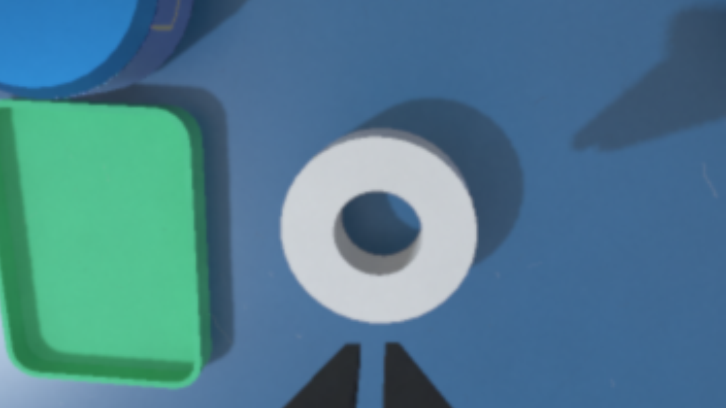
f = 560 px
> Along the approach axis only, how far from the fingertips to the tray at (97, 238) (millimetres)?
76 millimeters.
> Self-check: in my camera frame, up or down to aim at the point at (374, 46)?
Up.
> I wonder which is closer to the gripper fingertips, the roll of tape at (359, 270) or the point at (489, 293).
The roll of tape.
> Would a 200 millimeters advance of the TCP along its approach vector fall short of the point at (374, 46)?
No.
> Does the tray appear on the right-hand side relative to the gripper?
No.
